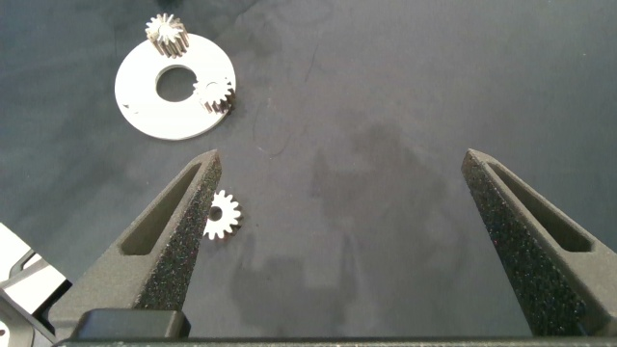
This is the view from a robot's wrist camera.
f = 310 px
How wide does the smaller gear located at column 215, row 92 measure?
A: 1.9 cm
B: 3.9 cm
B: 3.9 cm
